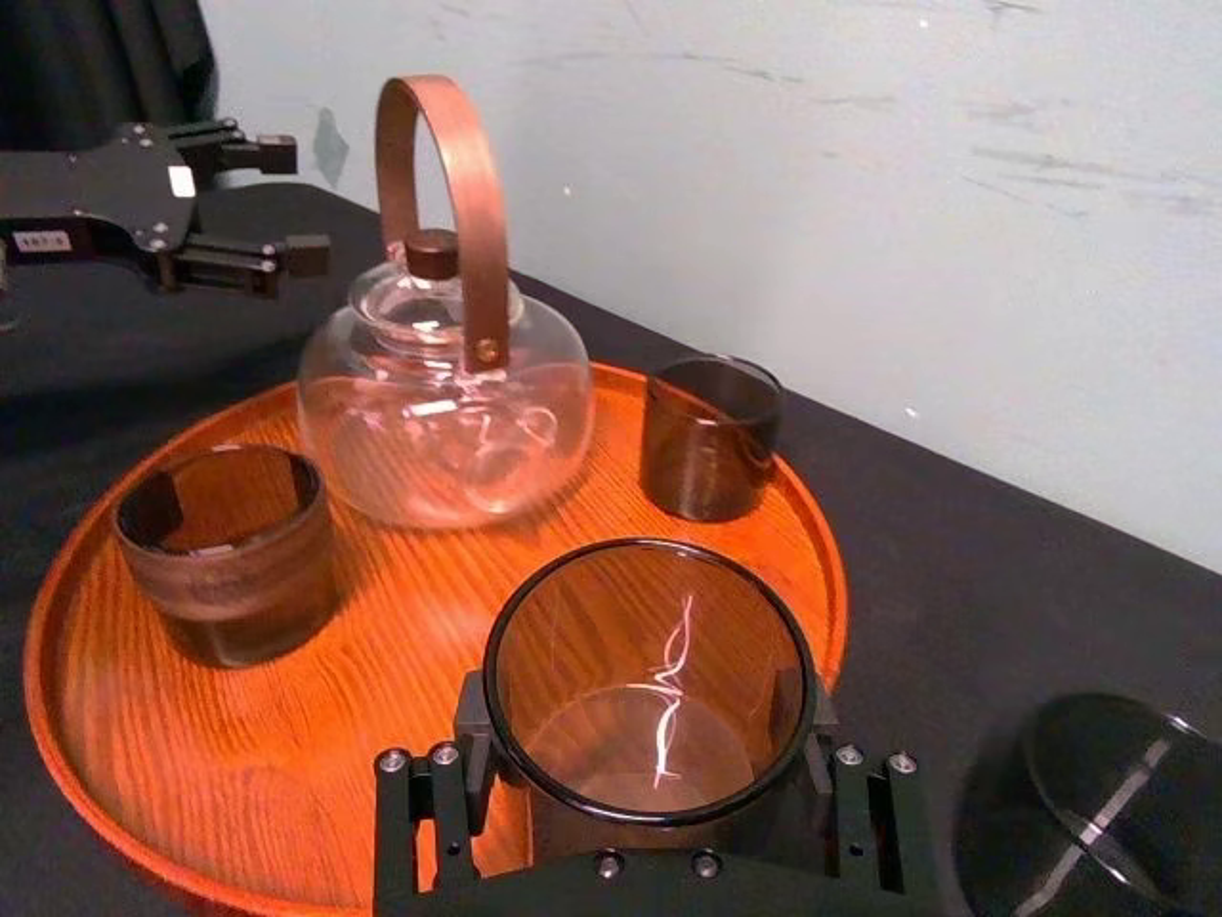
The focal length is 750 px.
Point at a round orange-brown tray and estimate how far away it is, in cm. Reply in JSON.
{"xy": [226, 782], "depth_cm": 24.7}
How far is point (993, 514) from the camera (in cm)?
39.0
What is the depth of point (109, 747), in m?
0.25
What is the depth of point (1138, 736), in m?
0.23
